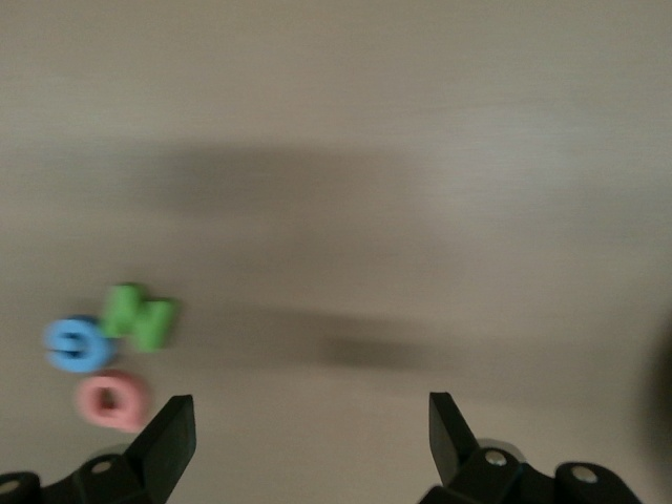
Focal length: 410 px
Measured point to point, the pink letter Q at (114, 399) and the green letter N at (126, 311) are 5.9 centimetres apart.
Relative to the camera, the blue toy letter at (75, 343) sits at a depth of 22.0 centimetres.
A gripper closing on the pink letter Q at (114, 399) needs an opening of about 4.0 centimetres.
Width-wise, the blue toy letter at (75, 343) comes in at 3.5 centimetres.
